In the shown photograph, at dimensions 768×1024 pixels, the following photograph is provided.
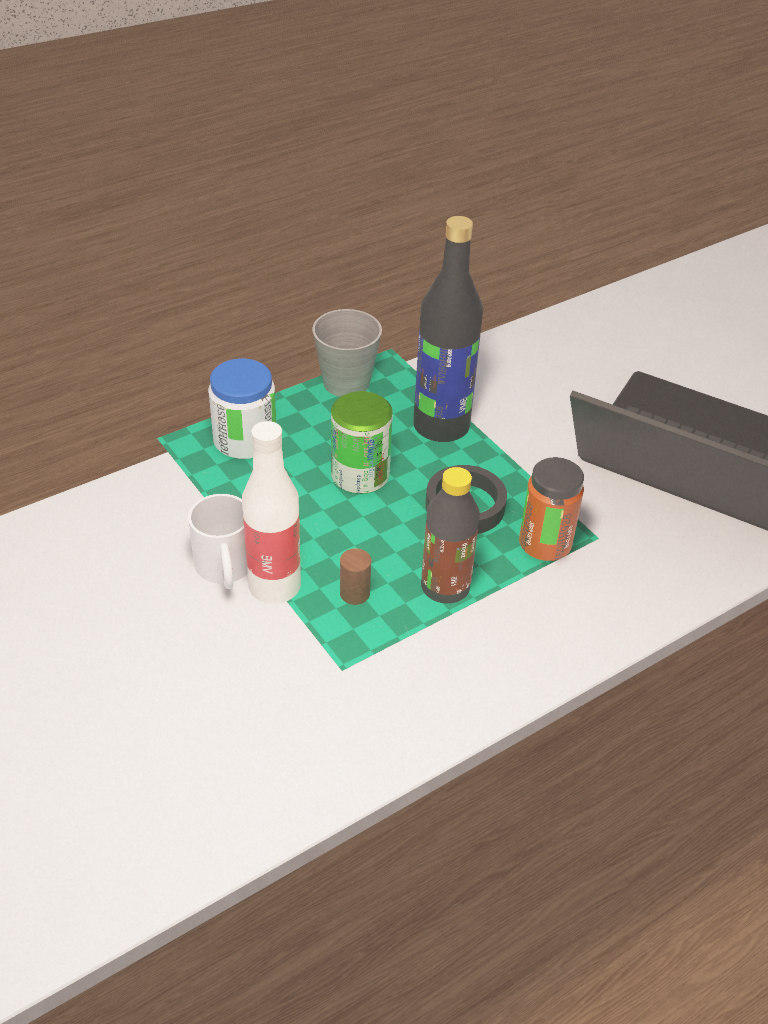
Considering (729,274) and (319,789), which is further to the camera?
(729,274)

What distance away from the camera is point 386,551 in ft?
4.415

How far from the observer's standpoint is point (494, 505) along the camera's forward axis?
137.2cm

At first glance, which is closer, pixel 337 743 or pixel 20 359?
pixel 337 743

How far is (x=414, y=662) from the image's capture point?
123.1 centimetres

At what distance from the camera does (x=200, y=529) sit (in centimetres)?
131.3

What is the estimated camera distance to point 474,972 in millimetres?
1860

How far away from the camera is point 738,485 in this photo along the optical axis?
4.280 feet

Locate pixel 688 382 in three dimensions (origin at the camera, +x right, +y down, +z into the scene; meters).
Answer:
(0.427, -0.182, 1.596)

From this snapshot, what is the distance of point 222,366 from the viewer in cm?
141.5

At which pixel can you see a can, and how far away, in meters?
(361, 442), 1.348 meters

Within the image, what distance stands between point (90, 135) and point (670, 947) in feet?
10.337

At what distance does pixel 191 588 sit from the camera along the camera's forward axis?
129.6cm

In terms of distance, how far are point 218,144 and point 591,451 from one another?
109.71 inches

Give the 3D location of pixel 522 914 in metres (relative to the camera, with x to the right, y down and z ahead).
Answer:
(0.236, 0.685, 1.934)

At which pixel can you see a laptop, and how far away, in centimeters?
(679, 450), 129.1 centimeters

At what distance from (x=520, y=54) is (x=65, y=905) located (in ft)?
13.429

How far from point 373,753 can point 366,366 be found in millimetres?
569

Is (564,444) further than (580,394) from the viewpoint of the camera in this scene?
Yes
